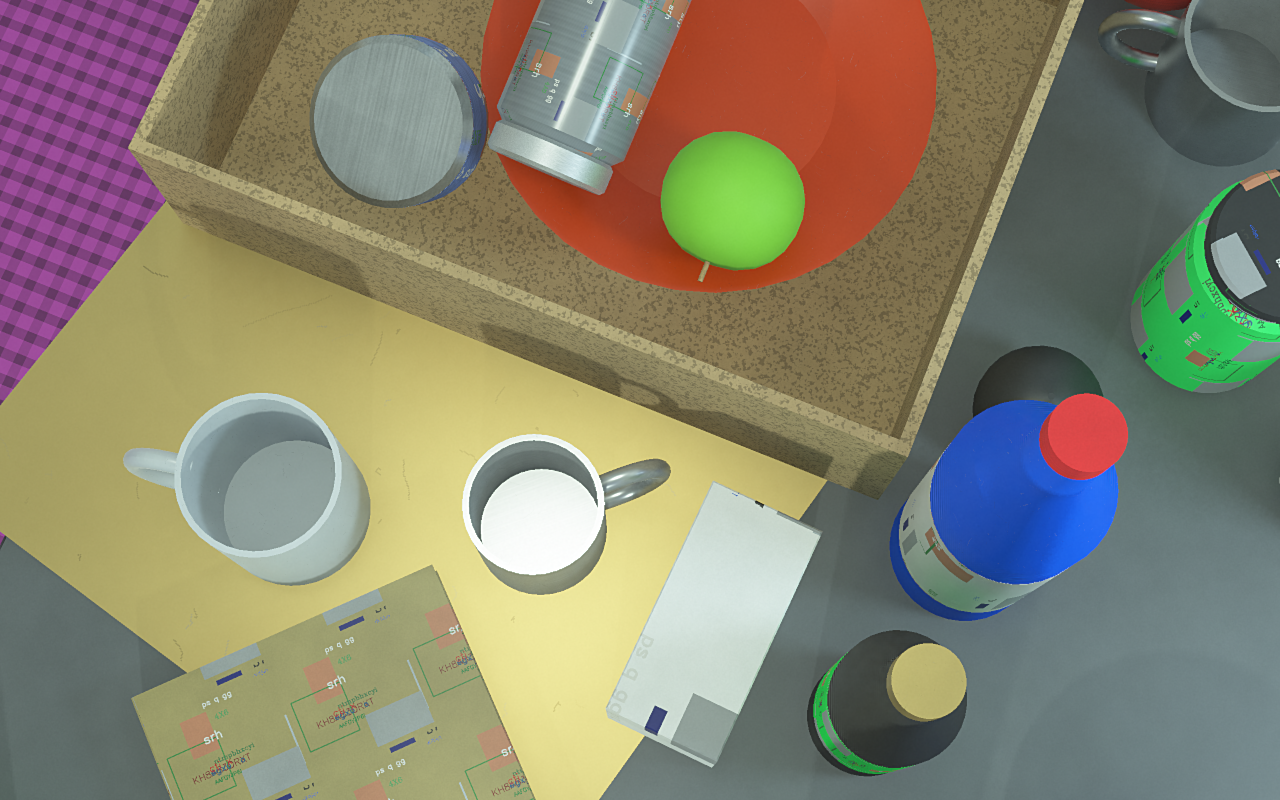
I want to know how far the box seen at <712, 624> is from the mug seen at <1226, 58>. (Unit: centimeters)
roughly 43.3 cm
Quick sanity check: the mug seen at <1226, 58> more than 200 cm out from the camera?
no
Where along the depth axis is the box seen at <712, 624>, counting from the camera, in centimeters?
It's about 96.3 cm away.
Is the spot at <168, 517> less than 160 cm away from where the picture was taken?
yes
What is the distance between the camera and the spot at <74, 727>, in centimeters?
Maybe 102.9 cm.
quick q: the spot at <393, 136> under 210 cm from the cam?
yes
